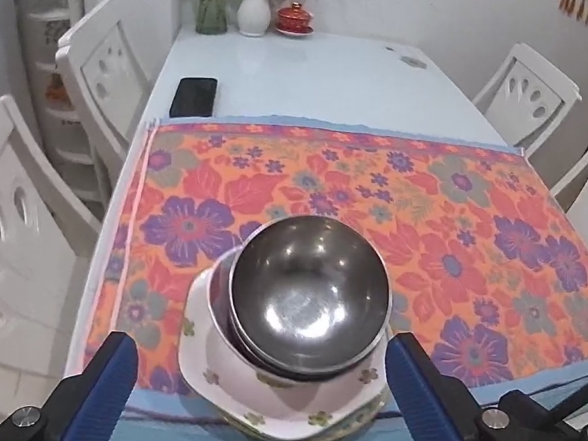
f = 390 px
Order the flowered white plate at pixel (295, 411) and the orange floral cloth by distance to the camera: which is closest?
Answer: the flowered white plate
the steel bowl at pixel (310, 290) how wide
(Unit: metres)
Answer: 0.120 m
So how far is the steel bowl at pixel (310, 290) from the black phone at pixel (196, 93) in metres?
Answer: 0.556 m
Hey, which is nearer the camera, the black phone or the steel bowl at pixel (310, 290)?
Answer: the steel bowl
